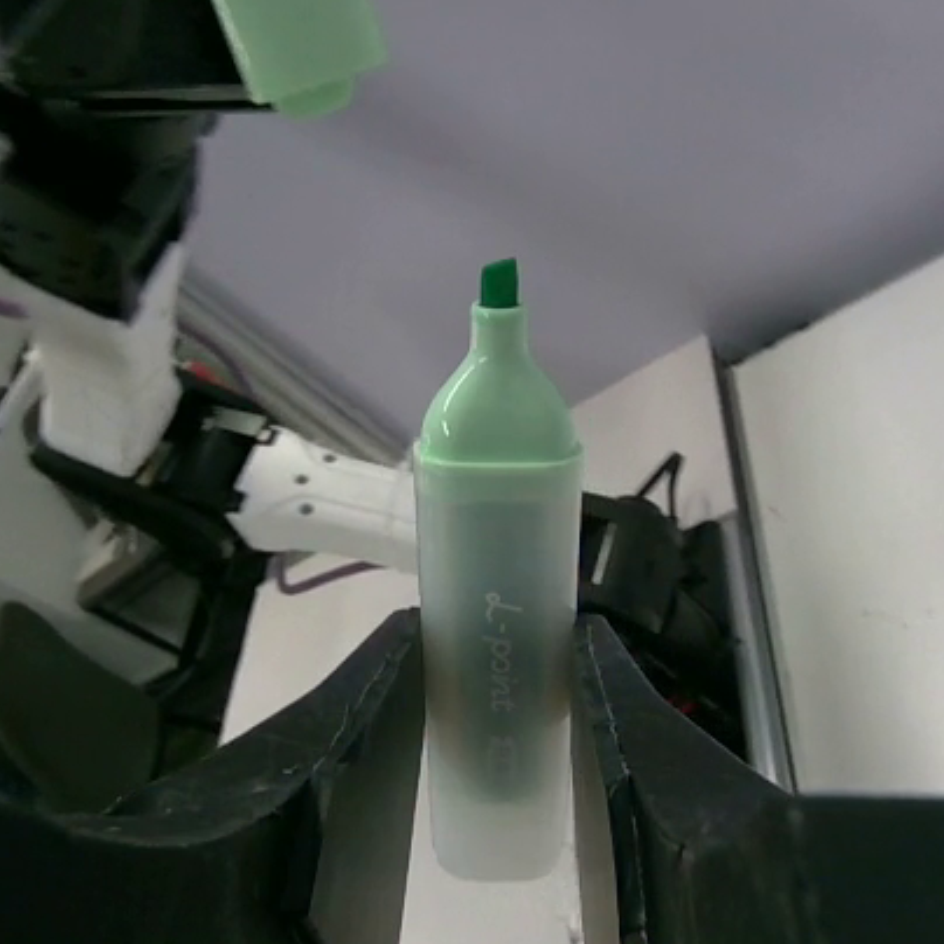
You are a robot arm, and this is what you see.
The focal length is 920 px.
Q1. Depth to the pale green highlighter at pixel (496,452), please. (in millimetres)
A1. 127 mm

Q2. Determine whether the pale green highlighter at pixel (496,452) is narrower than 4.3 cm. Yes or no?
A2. yes

